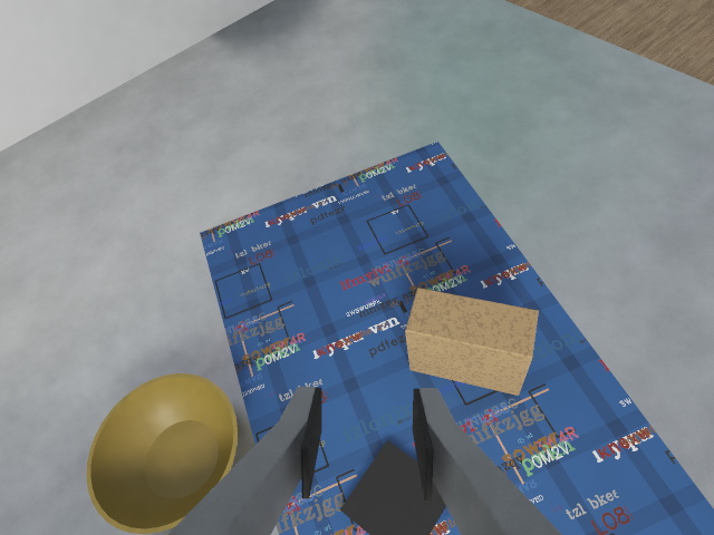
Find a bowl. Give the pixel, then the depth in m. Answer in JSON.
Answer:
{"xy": [161, 453], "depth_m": 0.379}

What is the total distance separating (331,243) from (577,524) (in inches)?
11.41

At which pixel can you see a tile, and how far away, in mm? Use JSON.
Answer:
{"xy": [393, 497], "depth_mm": 338}

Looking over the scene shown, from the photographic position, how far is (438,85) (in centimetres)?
58.0

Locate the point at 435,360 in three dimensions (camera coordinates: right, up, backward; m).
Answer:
(0.056, -0.067, -0.360)

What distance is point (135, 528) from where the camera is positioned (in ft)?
1.054

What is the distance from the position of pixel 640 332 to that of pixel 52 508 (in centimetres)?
46.0

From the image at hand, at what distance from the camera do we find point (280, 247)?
476 millimetres

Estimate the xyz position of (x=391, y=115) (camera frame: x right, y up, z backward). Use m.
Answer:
(0.038, 0.170, -0.563)

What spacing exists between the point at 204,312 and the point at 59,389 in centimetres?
13.4

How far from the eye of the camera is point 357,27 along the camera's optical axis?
670 mm

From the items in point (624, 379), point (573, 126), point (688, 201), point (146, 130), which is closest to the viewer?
point (624, 379)

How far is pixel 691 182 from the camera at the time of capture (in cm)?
45.6

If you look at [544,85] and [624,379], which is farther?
[544,85]

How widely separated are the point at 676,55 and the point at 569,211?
147.9 cm

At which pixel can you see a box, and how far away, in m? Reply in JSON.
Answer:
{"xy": [471, 340], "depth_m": 0.324}

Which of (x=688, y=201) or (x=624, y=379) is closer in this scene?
(x=624, y=379)

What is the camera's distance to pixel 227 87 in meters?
0.635

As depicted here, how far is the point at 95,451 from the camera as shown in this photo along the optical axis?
355 millimetres

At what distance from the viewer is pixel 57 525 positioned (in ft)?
1.194
